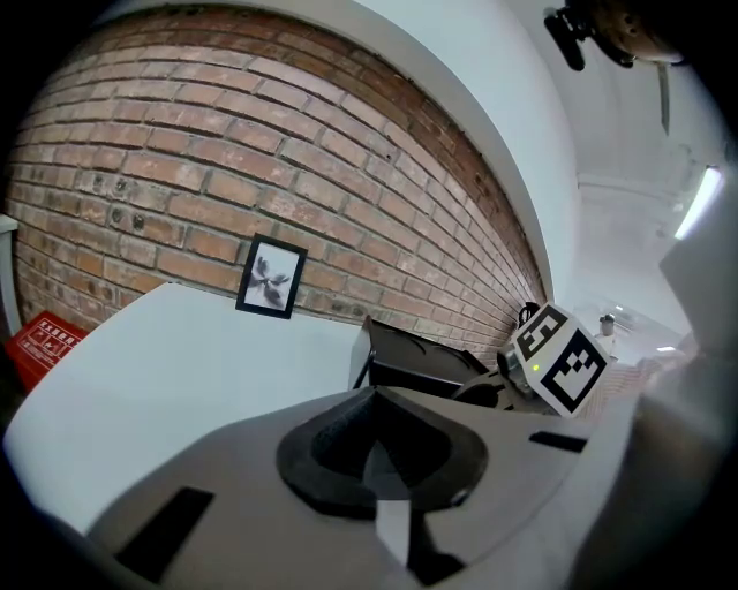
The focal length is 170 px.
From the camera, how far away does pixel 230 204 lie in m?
0.260

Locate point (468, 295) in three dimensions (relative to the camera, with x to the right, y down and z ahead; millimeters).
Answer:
(421, -5, 687)

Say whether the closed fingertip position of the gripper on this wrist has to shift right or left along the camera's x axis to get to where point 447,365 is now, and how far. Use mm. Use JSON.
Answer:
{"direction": "right", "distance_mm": 119}

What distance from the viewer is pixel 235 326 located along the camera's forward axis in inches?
9.75

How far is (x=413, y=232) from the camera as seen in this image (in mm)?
463

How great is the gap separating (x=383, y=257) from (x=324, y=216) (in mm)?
181

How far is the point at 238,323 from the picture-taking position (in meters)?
0.258

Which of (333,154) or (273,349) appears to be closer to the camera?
(273,349)

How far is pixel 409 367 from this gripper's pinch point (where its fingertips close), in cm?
11.5

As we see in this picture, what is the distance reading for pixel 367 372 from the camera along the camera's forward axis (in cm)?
19.3

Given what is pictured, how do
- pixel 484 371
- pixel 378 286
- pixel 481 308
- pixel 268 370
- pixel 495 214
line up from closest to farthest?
pixel 268 370 → pixel 484 371 → pixel 378 286 → pixel 495 214 → pixel 481 308

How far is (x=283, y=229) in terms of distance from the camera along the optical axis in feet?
1.060

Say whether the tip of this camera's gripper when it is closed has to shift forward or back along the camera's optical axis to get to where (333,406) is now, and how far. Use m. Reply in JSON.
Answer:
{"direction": "back", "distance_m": 0.029}

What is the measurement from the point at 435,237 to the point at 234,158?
54.4 centimetres

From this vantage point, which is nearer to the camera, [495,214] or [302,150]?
[302,150]

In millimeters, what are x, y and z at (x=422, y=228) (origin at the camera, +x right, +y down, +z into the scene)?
(151, -197, 473)

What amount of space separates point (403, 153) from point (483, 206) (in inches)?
15.87

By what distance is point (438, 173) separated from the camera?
1.419 feet

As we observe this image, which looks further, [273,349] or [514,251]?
[514,251]

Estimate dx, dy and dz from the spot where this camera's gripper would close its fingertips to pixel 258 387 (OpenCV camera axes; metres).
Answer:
(-0.142, 0.057, 0.065)

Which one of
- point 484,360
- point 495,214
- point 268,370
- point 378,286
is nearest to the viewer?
point 268,370

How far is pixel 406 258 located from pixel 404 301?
0.433 ft

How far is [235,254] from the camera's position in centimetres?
29.5

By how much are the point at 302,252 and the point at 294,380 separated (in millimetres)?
247

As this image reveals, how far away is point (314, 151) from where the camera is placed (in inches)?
11.48

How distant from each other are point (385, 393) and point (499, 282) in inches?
38.57

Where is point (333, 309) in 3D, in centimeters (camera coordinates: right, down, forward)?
(-9.2, 3.2, 43.4)
